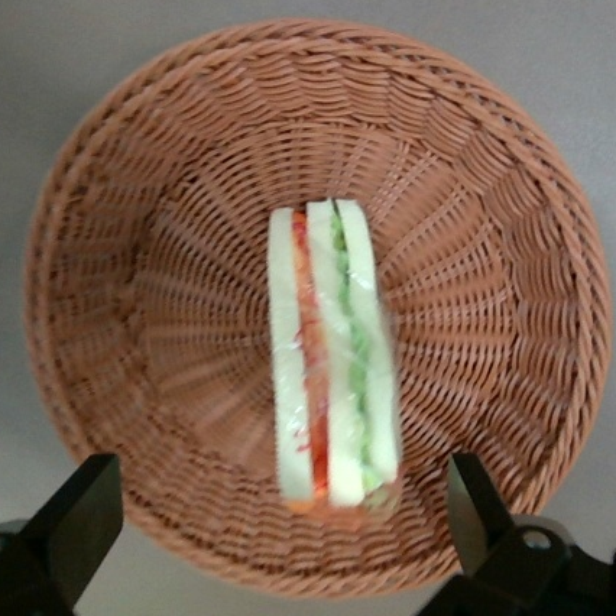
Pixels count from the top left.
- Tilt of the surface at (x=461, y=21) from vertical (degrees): 90
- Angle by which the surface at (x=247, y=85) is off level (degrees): 57
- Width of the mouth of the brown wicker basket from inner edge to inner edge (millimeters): 272
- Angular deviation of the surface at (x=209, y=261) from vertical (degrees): 87
